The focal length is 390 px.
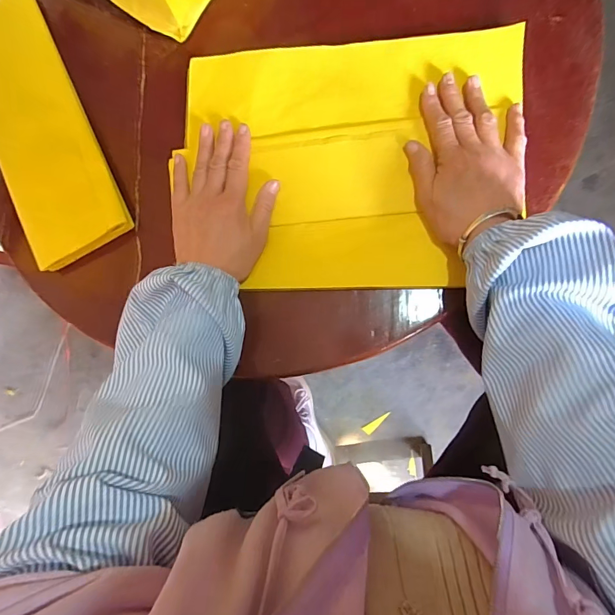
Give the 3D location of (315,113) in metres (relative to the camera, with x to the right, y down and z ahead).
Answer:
(0.009, -0.211, 0.427)

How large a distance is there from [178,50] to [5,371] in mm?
936

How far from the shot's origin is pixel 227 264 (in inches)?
15.24

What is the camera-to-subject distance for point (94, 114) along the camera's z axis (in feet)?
1.58

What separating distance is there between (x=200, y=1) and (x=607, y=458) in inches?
23.03

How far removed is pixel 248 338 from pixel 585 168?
2.920 ft

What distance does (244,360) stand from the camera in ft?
1.49

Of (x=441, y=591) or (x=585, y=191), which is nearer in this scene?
(x=441, y=591)

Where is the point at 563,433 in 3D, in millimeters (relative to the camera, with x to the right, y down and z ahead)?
(175, 86, 268)

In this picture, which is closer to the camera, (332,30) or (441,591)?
(441,591)

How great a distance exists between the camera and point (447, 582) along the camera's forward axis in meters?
0.23

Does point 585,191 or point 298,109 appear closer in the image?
point 298,109

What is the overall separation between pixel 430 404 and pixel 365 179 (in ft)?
2.08

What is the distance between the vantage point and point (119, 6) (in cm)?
47.1

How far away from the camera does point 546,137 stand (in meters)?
0.41

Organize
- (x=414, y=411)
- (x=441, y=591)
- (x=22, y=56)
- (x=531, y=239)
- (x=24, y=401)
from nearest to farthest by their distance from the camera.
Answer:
(x=441, y=591) < (x=531, y=239) < (x=22, y=56) < (x=414, y=411) < (x=24, y=401)

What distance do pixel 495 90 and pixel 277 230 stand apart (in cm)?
26.4

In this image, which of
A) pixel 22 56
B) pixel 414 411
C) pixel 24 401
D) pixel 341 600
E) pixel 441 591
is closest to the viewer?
pixel 341 600

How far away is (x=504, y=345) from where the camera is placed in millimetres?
306

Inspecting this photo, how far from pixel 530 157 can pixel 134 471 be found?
1.552 feet

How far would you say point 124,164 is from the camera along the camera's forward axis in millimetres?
466

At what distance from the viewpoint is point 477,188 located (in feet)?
1.18

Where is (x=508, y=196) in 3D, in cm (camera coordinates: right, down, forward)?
(18.6, -10.2, 36.2)
